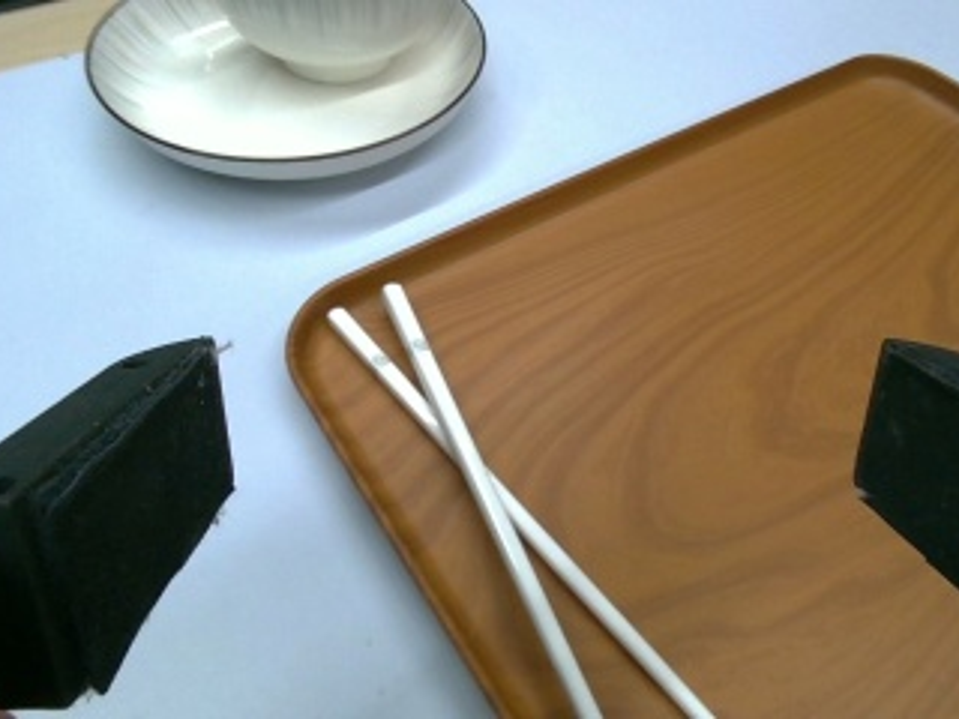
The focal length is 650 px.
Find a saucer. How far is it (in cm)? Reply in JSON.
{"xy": [214, 100], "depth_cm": 31.1}
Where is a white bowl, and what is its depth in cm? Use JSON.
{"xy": [337, 37], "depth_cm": 28.0}
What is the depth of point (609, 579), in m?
0.196
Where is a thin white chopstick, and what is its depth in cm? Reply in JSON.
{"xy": [358, 340], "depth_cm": 23.4}
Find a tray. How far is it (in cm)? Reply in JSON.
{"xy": [663, 307], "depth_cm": 25.9}
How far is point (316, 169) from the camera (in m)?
0.266
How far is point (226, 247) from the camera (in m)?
0.266
